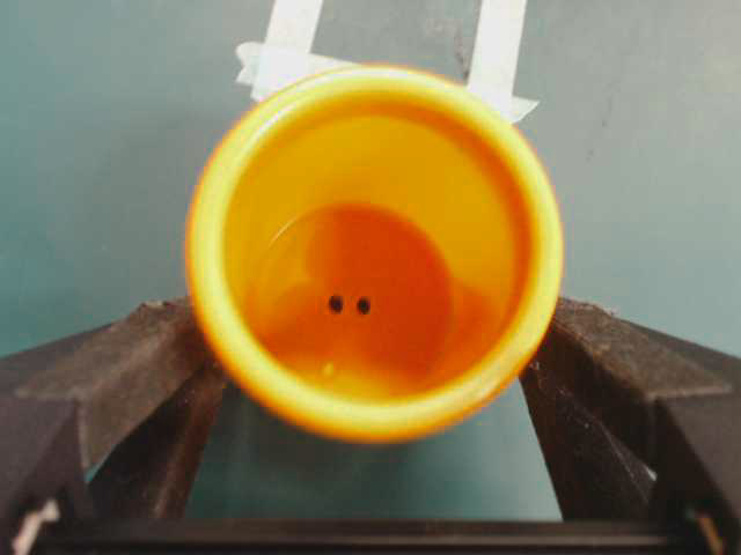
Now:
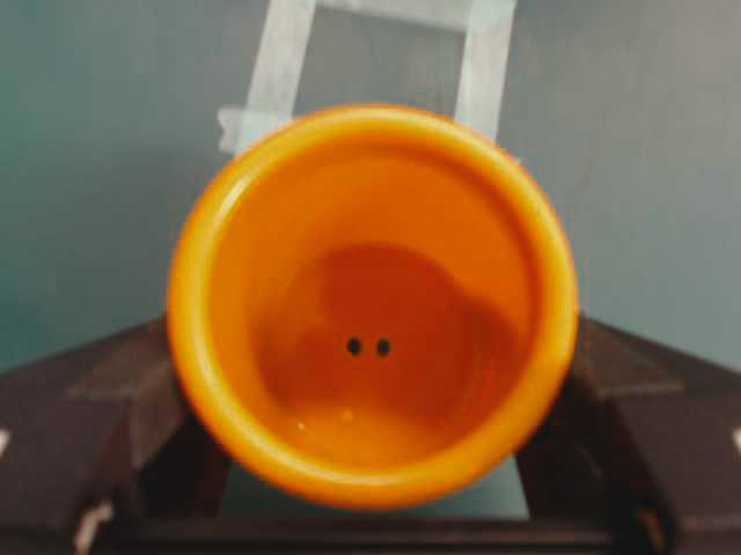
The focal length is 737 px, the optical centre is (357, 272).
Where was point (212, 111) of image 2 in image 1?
[230, 48]
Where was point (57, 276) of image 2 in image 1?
[76, 207]
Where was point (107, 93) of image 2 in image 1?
[125, 27]
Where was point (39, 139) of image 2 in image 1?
[58, 72]
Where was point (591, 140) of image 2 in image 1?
[610, 77]
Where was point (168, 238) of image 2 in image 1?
[187, 170]
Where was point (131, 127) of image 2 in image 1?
[150, 61]
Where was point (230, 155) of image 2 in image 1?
[248, 89]
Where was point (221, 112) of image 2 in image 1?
[240, 47]
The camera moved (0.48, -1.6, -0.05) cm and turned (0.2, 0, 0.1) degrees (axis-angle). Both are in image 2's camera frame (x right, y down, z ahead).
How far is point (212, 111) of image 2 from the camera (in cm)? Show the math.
Same point in image 1: (230, 48)
Lens distortion: small
Corrected for the turn = (230, 48) rotated by (-0.2, 0, -0.1) degrees = (230, 51)
Shift in y = 51 − 111 = -60 px
Pixels from centre = 51 − 272 = -221 px
Depth = (focal length × move down − pixels from centre × move ahead) ÷ shift = (737 × (-1.6) − (-221) × (-0.05)) ÷ (-60) = (-1179.2 − 11.05) ÷ (-60) = -1190.25 ÷ (-60) = 19.8 cm
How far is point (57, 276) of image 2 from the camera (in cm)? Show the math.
Same point in image 1: (76, 207)
Lens distortion: small
Corrected for the turn = (76, 207) rotated by (-0.2, 0, -0.1) degrees = (76, 210)
Shift in y = 210 − 276 = -66 px
Pixels from centre = 210 − 272 = -62 px
Depth = (focal length × move down − pixels from centre × move ahead) ÷ shift = (737 × (-1.6) − (-62) × (-0.05)) ÷ (-66) = (-1179.2 − 3.1) ÷ (-66) = -1182.3 ÷ (-66) = 17.9 cm
